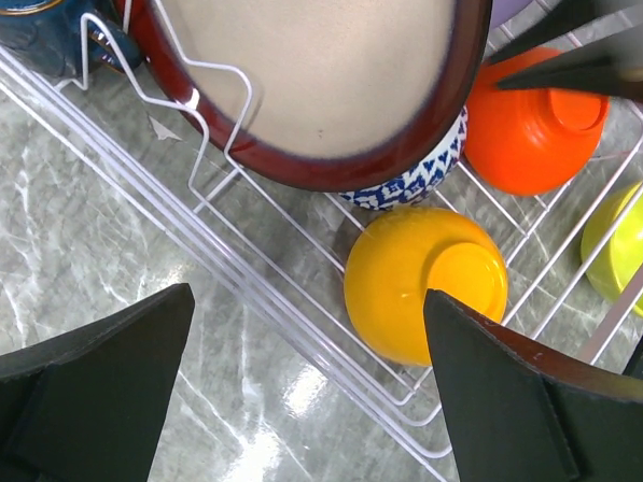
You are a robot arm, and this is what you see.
(1) How far is the fingertip position from the orange-yellow bowl located at x=417, y=250? Tell me briefly.
Solution: Close to 113 millimetres.
(2) sideways move needed to align with the dark-red-rimmed plate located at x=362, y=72? Tell me briefly.
Solution: For the dark-red-rimmed plate: 23 millimetres to the right.
(3) lateral offset of the rack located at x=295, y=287 from the gripper fingers? Tell me briefly.
Solution: Best guess: 16 millimetres to the left.
(4) How far is it, along the gripper's heading, from the fingertips to the rack? Tell me briefly.
Solution: 90 millimetres more.
